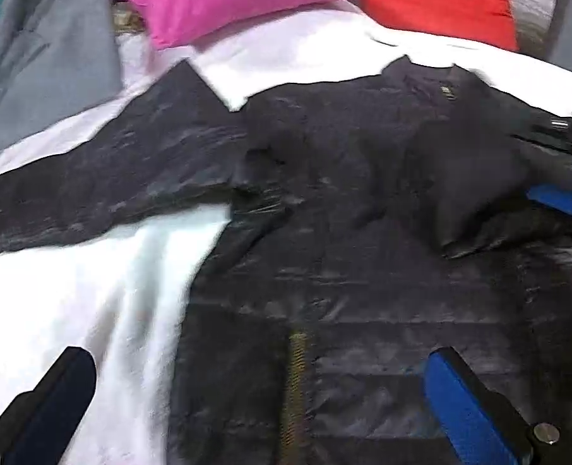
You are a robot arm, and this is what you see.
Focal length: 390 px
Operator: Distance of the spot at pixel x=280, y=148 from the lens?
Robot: That's 326 mm.
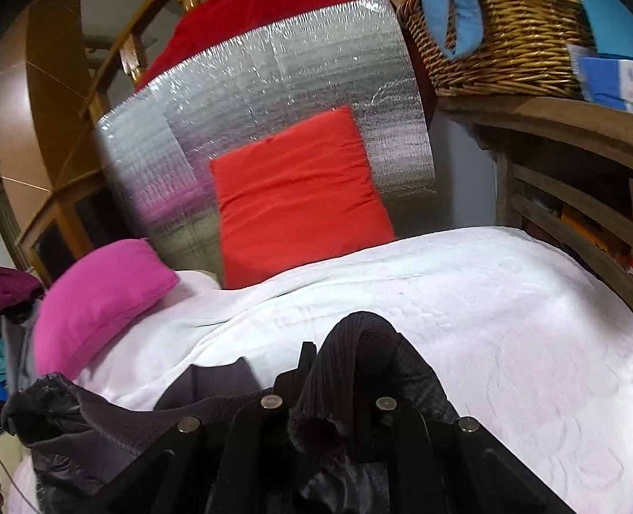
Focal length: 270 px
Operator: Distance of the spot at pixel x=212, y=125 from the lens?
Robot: That's 650 mm.
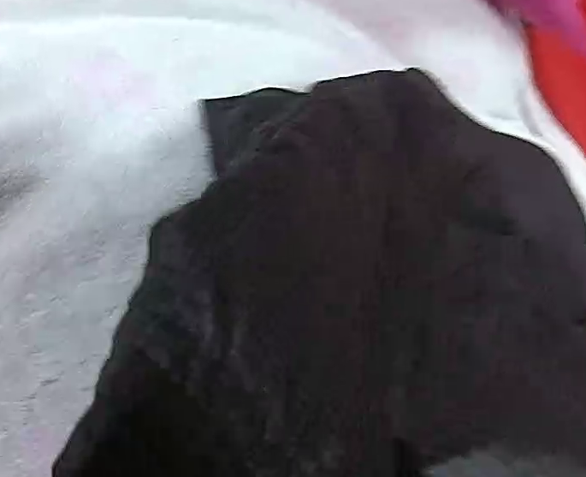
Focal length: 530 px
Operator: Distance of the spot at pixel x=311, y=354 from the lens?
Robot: That's 100 mm.
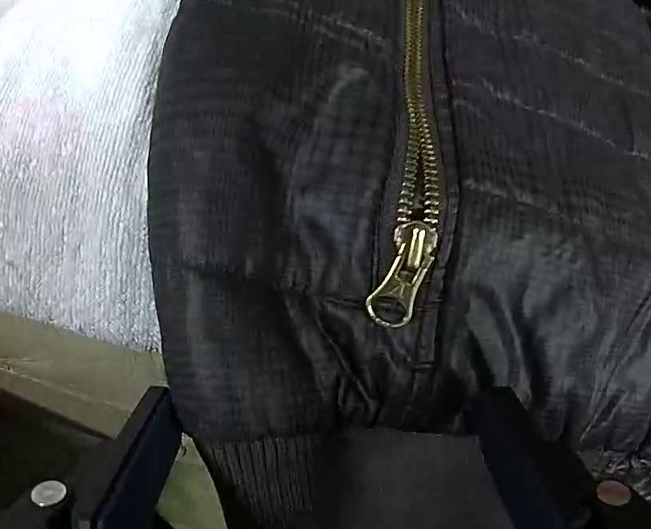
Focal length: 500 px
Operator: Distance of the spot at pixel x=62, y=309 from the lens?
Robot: That's 132 mm.
